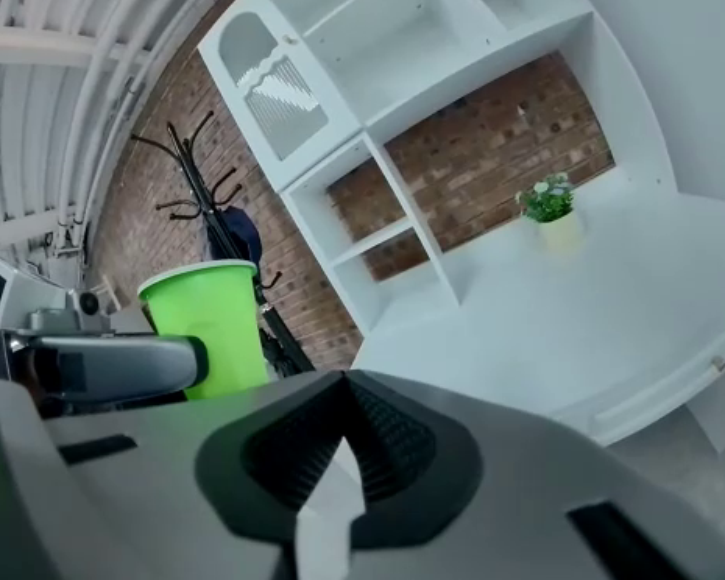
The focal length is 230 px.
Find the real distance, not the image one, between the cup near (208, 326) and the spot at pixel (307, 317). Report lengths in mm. 1089 millimeters
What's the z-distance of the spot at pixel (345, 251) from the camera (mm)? 751 millimeters
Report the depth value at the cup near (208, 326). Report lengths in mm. 106 millimeters
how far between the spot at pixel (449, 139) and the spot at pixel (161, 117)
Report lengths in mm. 1643 millimeters
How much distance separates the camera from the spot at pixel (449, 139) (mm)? 682 millimeters
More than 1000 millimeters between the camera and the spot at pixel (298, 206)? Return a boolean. False
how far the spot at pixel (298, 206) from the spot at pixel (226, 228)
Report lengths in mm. 268 millimeters
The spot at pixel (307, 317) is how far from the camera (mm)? 1171 millimeters
